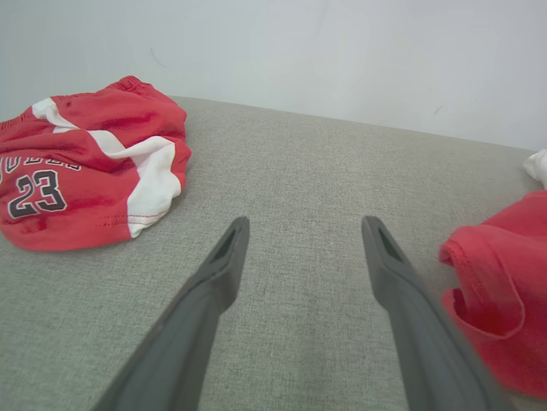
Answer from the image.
What's the camera's distance to the point at (415, 212), in millimeters?
Answer: 233
What's the camera's distance to the point at (130, 233), in millimeters?
Answer: 195
What's the camera's distance to the point at (405, 219), in millimeters?
Answer: 225
